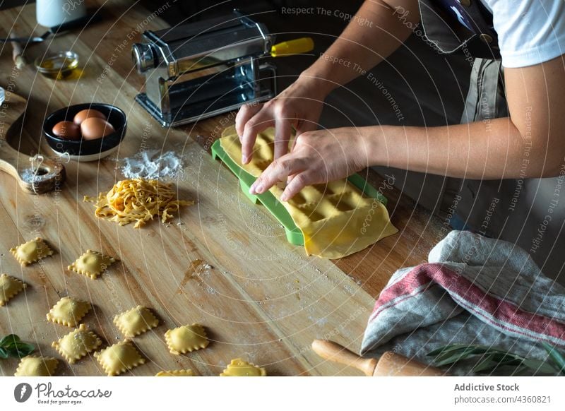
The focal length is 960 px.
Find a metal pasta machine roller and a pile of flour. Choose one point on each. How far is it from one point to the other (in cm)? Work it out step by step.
Metal pasta machine roller: at (207, 67), depth ≈ 144.0 cm
Pile of flour: at (152, 165), depth ≈ 137.5 cm
Gap in the image plane ≈ 16.8 cm
Depth gap = 144.0 - 137.5 = 6.5 cm
Distance = sqrt(gap in the image plane^2 + depth gap^2) = sqrt(16.8^2 + 6.5^2) = 18.0 cm
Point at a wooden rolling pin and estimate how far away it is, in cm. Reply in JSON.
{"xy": [373, 364], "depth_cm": 106.5}
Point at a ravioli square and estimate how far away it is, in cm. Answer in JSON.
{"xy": [119, 358], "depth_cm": 109.8}
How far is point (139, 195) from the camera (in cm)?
128.4
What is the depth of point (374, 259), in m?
1.224
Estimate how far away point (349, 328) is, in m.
1.139
